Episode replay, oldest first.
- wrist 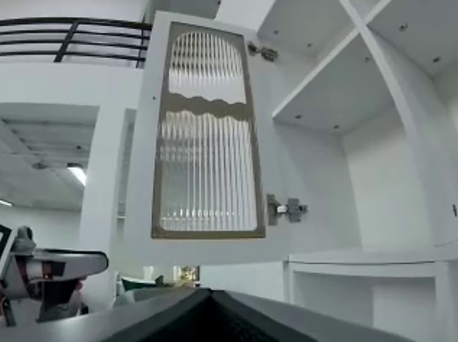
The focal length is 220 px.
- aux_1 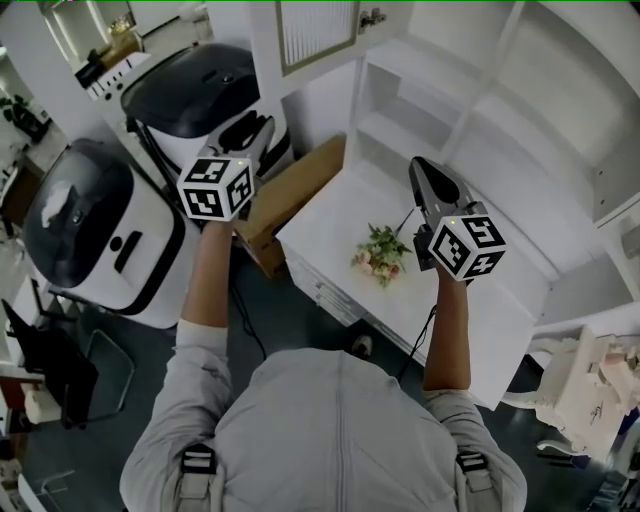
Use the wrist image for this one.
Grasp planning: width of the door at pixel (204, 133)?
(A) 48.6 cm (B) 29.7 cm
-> (B) 29.7 cm
